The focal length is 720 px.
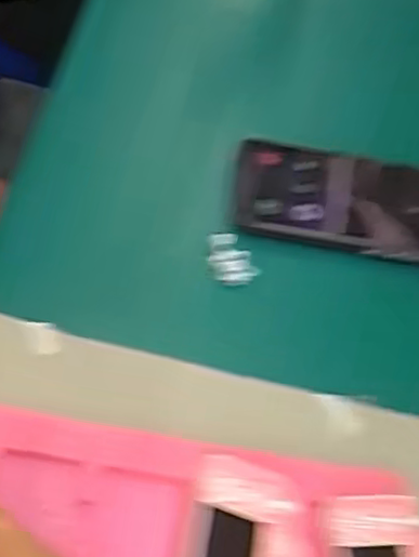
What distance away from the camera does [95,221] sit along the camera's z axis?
130.6cm

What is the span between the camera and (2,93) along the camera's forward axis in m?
1.426

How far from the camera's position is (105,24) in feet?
3.559

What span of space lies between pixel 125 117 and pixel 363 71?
15.02 inches

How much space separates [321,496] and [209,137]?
2.841 feet

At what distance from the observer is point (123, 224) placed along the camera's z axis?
1.279 metres

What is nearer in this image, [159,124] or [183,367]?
[183,367]

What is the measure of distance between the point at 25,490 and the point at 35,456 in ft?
0.058

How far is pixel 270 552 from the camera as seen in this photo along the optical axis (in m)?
0.344

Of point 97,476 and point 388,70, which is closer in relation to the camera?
point 97,476

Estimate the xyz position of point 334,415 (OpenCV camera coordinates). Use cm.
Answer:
(6.9, 7.8, 40.9)

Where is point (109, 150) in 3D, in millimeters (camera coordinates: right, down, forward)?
(-167, -206, 1237)

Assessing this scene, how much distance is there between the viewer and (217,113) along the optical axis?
1153 millimetres

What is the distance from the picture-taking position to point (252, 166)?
517 mm

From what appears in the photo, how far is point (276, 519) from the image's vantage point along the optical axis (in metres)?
0.352

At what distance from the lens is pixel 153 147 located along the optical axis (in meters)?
1.220

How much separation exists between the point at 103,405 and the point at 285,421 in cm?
10.2

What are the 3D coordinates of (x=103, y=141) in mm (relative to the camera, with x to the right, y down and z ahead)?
(-178, -221, 1238)

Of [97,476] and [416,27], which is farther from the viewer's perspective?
[416,27]

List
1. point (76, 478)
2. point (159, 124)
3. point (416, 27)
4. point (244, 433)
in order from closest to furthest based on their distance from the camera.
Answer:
point (76, 478) → point (244, 433) → point (416, 27) → point (159, 124)

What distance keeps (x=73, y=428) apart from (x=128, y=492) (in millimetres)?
44

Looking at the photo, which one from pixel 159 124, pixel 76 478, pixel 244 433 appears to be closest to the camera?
pixel 76 478

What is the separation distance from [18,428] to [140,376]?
0.257ft
